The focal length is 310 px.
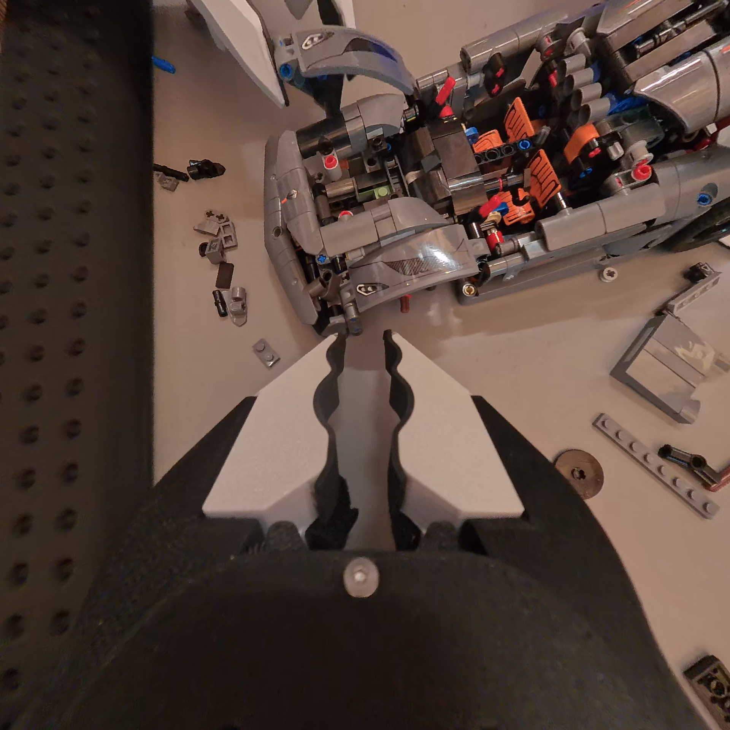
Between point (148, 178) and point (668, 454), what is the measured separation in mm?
341

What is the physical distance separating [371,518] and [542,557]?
0.12 metres

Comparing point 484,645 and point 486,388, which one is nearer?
point 484,645

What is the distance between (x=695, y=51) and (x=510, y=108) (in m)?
0.07

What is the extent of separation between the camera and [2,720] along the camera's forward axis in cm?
13.4

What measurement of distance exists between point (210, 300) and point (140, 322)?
0.132 ft

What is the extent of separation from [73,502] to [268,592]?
0.17 m

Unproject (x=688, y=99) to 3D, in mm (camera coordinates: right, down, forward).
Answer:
(120, -99, 114)

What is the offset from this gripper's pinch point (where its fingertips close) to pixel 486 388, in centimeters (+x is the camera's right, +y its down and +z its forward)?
(6.6, 2.7, 1.6)

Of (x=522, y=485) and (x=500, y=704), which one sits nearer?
(x=500, y=704)

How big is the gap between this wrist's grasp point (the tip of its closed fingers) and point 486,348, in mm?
71

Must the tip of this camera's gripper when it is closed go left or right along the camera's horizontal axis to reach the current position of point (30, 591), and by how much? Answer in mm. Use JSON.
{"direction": "left", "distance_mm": 157}

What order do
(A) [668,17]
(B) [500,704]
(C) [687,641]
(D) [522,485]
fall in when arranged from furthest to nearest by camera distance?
(C) [687,641] → (A) [668,17] → (D) [522,485] → (B) [500,704]

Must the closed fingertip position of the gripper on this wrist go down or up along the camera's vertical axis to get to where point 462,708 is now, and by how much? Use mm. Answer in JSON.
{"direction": "down", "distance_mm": 57}

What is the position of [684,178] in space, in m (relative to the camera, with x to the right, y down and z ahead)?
(0.134, -0.078, 0.128)

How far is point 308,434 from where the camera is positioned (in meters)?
0.08

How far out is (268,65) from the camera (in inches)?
5.56

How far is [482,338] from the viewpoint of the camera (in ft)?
0.57

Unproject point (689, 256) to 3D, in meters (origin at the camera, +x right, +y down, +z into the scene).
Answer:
(0.184, -0.062, 0.173)

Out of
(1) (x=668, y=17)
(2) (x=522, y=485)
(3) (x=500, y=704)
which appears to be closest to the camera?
(3) (x=500, y=704)

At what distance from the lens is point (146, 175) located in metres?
0.20

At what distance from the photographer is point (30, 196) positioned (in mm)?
185

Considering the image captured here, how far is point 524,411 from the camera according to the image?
164 millimetres

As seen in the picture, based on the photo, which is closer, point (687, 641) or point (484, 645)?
point (484, 645)

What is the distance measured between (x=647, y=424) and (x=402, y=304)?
0.14m

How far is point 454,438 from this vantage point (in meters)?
0.08

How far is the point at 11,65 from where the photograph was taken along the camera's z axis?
20.5 centimetres
